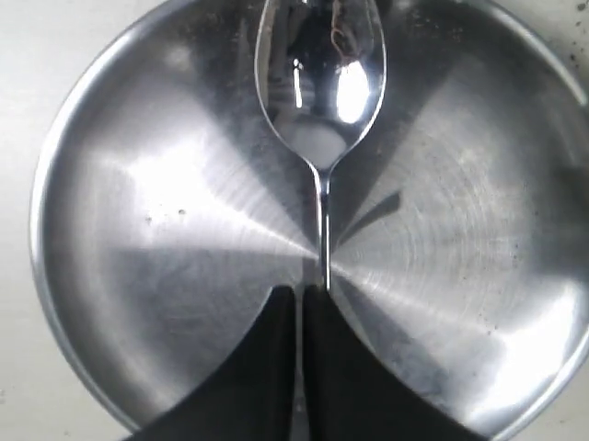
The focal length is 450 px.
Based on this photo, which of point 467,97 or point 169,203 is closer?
point 467,97

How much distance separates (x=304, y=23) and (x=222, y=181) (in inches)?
2.54

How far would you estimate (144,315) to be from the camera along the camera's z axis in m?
0.180

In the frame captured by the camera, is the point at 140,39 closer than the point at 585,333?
Yes

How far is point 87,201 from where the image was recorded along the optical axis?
0.159m

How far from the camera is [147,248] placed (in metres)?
0.171

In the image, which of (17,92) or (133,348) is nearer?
(17,92)

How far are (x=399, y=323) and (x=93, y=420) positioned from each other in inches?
5.54

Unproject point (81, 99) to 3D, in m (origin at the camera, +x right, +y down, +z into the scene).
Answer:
(-0.068, -0.032, 0.147)

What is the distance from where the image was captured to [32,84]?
0.516ft

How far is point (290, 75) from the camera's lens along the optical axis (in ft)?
0.424

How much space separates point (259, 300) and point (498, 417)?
0.354 feet

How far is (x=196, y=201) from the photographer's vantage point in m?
0.167

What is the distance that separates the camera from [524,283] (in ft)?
0.556

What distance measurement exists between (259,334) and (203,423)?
0.029 metres

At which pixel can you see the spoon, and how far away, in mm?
(321, 100), 131 mm

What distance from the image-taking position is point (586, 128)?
0.146 meters

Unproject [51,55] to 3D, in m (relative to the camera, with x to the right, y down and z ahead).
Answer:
(-0.081, -0.049, 0.154)
